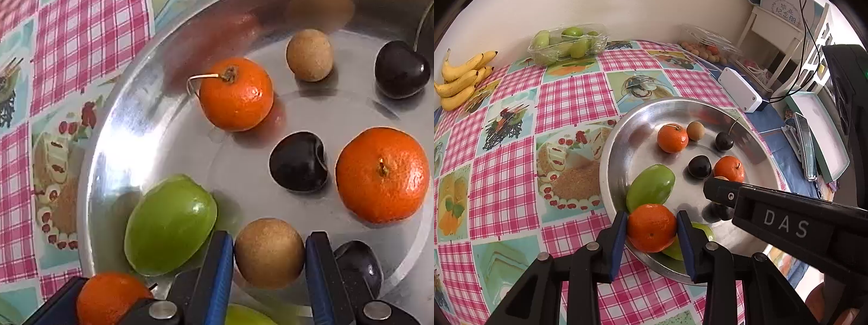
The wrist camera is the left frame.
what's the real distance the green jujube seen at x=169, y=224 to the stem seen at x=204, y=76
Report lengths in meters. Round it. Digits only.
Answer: 0.07
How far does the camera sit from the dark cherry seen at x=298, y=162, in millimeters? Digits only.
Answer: 160
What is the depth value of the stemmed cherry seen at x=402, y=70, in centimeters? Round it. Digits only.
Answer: 16
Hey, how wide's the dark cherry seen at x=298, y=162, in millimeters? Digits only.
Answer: 27
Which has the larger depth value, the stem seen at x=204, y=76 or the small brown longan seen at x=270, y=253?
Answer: stem
